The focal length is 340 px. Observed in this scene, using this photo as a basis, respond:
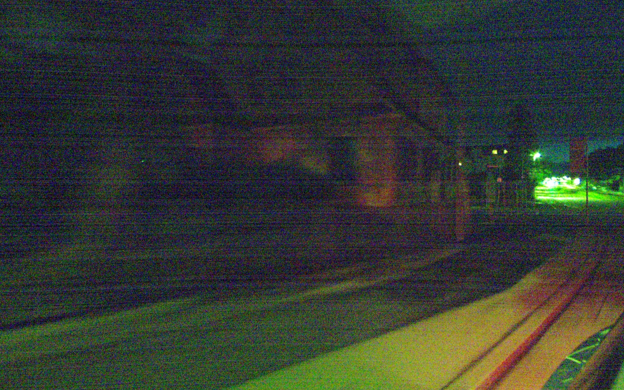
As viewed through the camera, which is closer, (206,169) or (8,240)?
(8,240)

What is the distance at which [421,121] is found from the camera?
13.4 meters

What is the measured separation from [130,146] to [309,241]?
12.3 ft

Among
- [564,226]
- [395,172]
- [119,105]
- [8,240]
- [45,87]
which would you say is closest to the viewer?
[119,105]

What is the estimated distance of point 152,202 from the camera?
13.3 meters

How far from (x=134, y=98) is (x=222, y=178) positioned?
6128 millimetres

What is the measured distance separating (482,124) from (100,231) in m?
11.0

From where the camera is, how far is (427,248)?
819 centimetres

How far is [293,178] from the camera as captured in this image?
11.6m

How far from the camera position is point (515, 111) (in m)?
76.9

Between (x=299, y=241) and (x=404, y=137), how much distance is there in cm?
844

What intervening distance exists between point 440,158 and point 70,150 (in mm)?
17470

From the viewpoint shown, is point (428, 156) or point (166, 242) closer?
point (166, 242)

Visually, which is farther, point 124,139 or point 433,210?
point 433,210

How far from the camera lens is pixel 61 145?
6.99 metres

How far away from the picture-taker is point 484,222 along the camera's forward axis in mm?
15245

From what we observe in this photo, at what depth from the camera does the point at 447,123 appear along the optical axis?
18808 mm

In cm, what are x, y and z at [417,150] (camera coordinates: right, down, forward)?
(471, -190, 1505)

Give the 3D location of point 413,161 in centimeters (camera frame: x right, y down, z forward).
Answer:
(452, -143, 1508)

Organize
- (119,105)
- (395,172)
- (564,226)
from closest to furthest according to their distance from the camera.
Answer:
(119,105)
(395,172)
(564,226)

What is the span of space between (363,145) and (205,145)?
6667 mm

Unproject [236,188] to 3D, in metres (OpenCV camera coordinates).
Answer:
(-2.57, -0.23, 11.39)

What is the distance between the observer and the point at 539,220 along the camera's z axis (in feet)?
54.9
